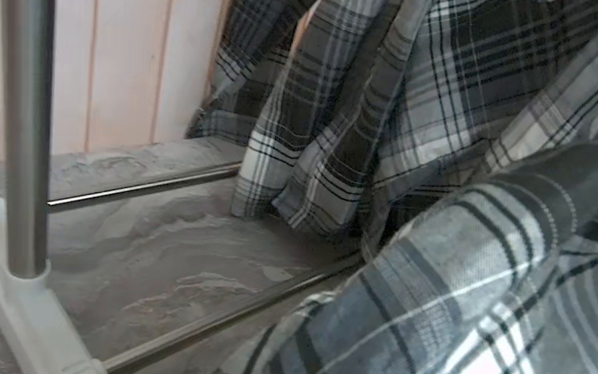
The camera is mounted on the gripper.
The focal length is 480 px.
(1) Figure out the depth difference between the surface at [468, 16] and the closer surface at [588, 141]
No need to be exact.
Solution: 0.24 meters.
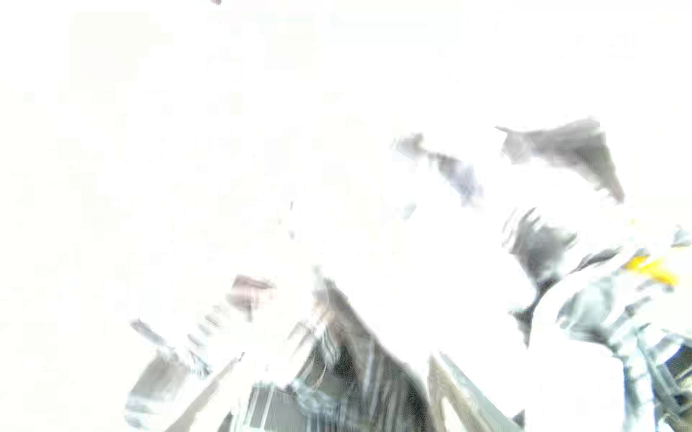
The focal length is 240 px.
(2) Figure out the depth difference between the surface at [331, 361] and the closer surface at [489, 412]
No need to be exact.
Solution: 0.02 meters.
